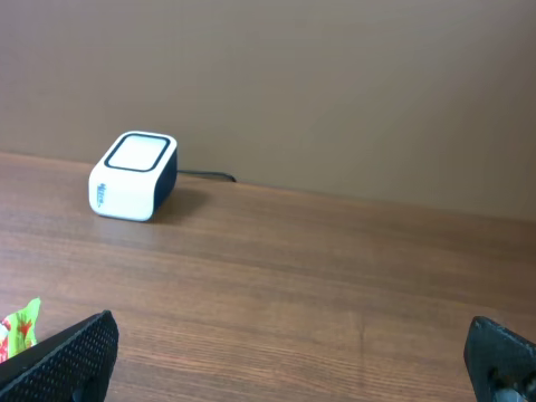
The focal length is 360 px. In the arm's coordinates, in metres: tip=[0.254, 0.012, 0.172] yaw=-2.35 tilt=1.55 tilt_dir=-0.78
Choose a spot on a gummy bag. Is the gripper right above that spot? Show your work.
Gummy bag: at (8, 338)
Spot straight below the gripper: below the picture
Offset right in the picture ≈ -0.193 m
Offset up in the picture ≈ 0.121 m
Picture right, in the arm's axes = (cos(yaw), sin(yaw)) = (cos(-2.35), sin(-2.35)) = (-0.703, -0.711)
Picture up, in the arm's axes = (-sin(yaw), cos(yaw)) = (0.711, -0.703)
Move = offset right × picture right + offset up × picture up = -0.193 × (-0.703, -0.711) + 0.121 × (0.711, -0.703) = (0.222, 0.052) m
Goal = tip + move = (0.254, 0.012) + (0.222, 0.052) = (0.476, 0.064) m
Distance to move = √(0.222² + 0.052²) = 0.228 m
Lined up (within 0.02 m)? 0.228 ≥ 0.02, so no
